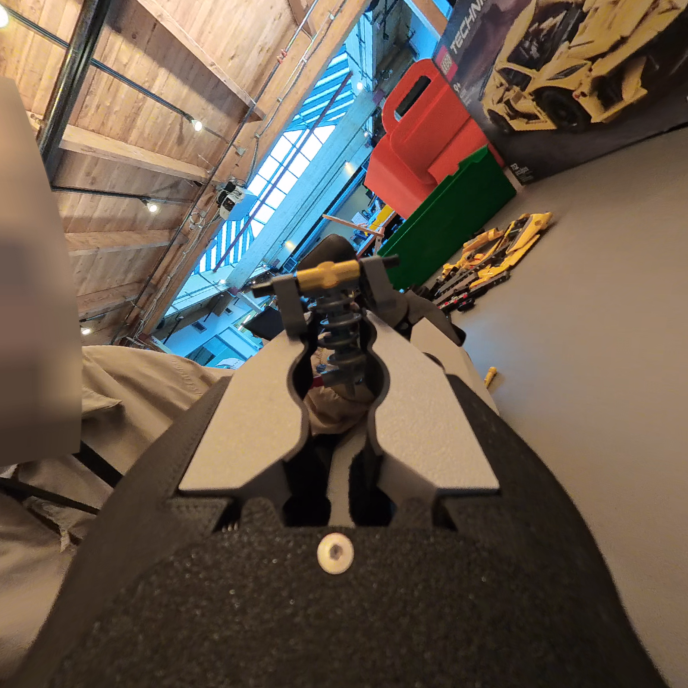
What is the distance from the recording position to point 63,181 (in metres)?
3.058

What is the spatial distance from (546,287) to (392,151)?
1.967 ft

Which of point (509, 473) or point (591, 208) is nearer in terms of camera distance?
point (509, 473)

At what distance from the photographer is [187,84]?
3.428 m

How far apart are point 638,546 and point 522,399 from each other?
0.105 m

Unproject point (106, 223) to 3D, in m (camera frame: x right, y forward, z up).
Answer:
(-3.116, 3.934, 1.572)

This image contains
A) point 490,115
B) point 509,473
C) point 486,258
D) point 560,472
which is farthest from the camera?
point 490,115

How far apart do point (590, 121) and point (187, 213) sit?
18.158ft

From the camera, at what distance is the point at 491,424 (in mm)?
78

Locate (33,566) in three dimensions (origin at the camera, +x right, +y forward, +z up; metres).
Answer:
(-0.278, 0.266, -0.199)

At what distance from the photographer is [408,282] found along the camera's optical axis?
0.635m

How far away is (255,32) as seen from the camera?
3.678 meters

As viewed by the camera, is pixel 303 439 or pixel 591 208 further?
pixel 591 208

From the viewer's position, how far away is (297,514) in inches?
12.43

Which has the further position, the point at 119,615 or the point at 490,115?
the point at 490,115

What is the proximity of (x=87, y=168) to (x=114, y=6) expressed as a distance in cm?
146.0

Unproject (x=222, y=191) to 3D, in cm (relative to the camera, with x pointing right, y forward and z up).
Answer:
(-185.5, 459.3, 232.4)

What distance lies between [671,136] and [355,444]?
0.456 m

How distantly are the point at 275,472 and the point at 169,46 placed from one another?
446.3 cm

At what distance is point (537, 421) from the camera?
194 mm

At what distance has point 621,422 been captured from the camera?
0.155 m

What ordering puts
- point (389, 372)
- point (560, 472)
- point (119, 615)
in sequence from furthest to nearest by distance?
point (560, 472), point (389, 372), point (119, 615)

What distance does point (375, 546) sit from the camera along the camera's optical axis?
5.0 cm
